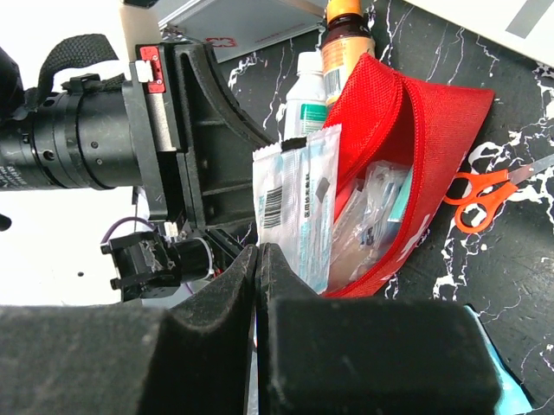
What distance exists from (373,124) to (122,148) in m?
0.129

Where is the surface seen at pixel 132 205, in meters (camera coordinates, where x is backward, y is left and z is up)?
(-0.744, 0.317, 0.012)

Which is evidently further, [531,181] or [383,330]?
[531,181]

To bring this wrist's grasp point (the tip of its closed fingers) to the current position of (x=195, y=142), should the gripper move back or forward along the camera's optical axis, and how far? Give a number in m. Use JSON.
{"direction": "forward", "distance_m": 0.029}

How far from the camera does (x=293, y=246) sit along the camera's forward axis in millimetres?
157

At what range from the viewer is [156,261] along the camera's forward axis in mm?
431

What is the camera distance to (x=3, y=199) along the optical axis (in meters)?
0.592

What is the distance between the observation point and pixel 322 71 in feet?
0.991

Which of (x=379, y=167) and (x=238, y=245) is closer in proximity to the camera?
(x=379, y=167)

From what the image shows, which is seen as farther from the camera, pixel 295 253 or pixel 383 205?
pixel 383 205

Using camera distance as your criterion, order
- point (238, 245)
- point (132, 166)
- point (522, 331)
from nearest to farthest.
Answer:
point (132, 166) < point (522, 331) < point (238, 245)

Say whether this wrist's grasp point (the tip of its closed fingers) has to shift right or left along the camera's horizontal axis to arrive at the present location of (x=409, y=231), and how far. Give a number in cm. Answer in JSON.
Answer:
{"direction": "right", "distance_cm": 8.5}

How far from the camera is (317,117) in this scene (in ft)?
0.996

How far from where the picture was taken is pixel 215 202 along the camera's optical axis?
0.205 m

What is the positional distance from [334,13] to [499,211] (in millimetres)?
200

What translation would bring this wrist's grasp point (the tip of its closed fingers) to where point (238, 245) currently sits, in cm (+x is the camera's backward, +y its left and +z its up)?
(-33.8, 4.8, -3.2)

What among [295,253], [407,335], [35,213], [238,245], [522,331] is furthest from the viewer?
[35,213]

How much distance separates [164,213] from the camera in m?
0.180

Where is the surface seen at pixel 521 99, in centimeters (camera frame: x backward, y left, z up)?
(-21.8, -15.8, 7.2)

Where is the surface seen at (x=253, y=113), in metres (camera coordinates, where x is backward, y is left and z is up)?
(-0.421, 0.030, 0.120)

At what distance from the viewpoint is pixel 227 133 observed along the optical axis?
0.188 meters

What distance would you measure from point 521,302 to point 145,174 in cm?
25.3

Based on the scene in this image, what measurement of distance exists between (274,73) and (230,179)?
231mm

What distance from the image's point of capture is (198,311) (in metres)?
0.073

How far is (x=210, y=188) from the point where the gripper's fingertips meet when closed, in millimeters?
60

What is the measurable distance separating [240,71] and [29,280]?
57.5cm

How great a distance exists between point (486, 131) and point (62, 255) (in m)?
0.751
